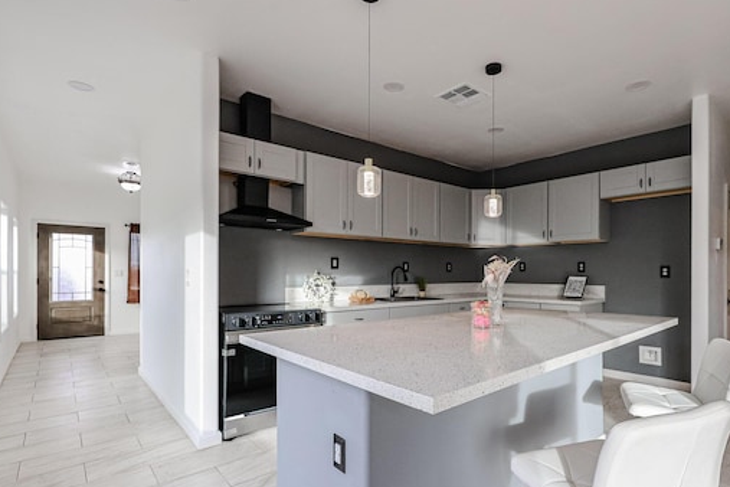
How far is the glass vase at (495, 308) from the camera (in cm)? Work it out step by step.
Edge pixels: (495, 285), (495, 325)
Actual span ≈ 21.3 cm
Apparent span = 325 - 285 = 40 px
Focal length ≈ 430 px
Distance from the camera = focal length · actual span / apparent span = 430 · 21.3 / 40 = 229.0 cm
